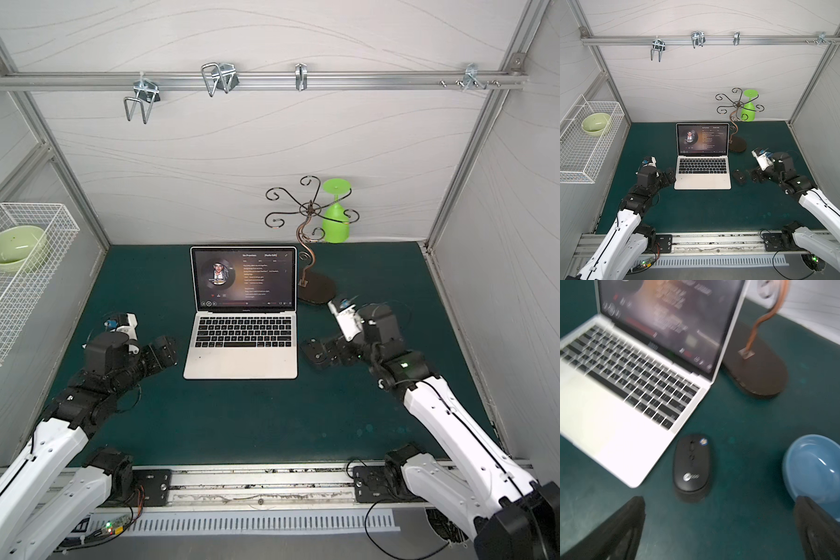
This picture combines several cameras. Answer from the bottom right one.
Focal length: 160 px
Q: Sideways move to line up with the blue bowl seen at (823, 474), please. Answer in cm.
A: Right 19.0 centimetres.
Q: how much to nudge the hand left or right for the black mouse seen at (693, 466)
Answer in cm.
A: Left 3.6 centimetres.
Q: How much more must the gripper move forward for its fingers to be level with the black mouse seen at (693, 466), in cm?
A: Approx. 12.0 centimetres.
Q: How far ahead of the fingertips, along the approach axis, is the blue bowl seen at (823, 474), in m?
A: Approx. 0.148 metres.
